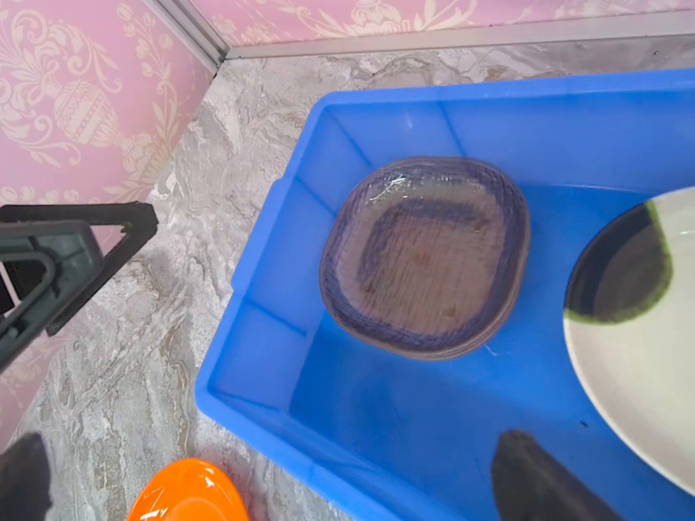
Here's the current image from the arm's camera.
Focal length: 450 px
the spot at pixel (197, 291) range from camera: 488 mm.
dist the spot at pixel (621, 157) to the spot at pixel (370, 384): 214 mm.
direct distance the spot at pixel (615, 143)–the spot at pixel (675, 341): 104 mm.
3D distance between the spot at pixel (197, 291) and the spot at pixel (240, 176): 138 mm.
